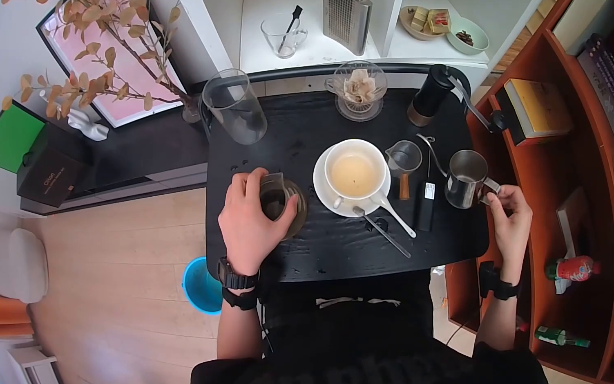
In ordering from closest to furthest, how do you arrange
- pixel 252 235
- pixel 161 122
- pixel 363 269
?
pixel 252 235
pixel 363 269
pixel 161 122

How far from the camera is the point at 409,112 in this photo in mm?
489

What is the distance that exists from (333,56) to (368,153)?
0.909 feet

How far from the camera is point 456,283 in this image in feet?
3.371

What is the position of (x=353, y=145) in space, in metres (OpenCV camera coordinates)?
(0.078, -0.078, 0.415)

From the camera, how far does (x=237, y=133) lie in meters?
0.520

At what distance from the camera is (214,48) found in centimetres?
41.5

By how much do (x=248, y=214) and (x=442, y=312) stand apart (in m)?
1.164

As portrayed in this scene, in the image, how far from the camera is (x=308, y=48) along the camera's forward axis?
0.534 m

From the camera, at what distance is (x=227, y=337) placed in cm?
35.2

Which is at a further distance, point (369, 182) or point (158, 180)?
point (158, 180)

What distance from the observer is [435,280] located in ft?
3.496

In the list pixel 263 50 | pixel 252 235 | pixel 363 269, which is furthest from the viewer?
pixel 263 50

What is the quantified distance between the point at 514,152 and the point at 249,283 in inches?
29.05

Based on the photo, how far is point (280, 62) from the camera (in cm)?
52.9

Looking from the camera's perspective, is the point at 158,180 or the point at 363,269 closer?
the point at 363,269

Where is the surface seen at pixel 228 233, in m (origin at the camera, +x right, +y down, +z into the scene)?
(-0.113, 0.060, 0.348)

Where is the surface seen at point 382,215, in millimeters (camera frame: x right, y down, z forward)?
(143, 46, 461)

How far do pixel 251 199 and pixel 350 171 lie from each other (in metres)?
0.196

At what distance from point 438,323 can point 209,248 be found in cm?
112.6

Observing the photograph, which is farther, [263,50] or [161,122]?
[161,122]

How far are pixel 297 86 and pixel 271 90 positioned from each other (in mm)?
101

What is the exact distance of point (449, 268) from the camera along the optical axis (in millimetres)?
1051
